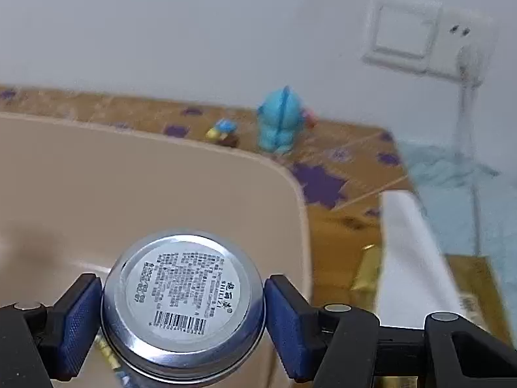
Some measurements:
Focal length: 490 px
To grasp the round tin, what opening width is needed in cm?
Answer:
4.3 centimetres
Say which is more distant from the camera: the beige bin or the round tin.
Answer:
the beige bin
